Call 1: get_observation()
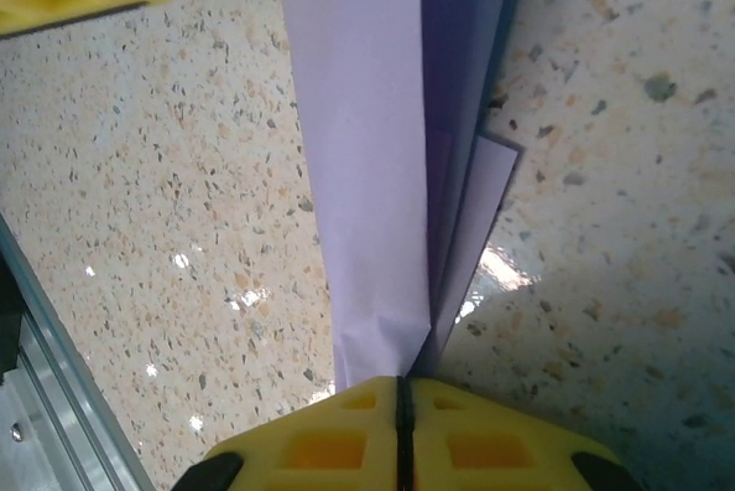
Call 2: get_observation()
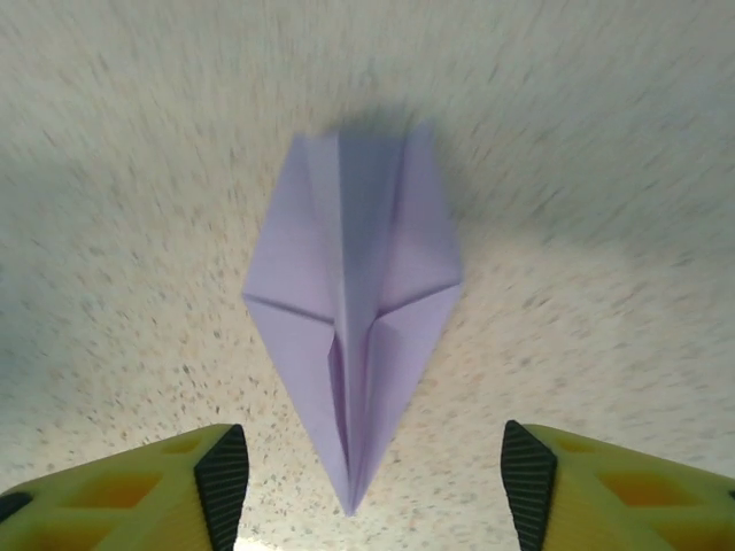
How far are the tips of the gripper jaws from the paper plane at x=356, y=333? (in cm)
14 centimeters
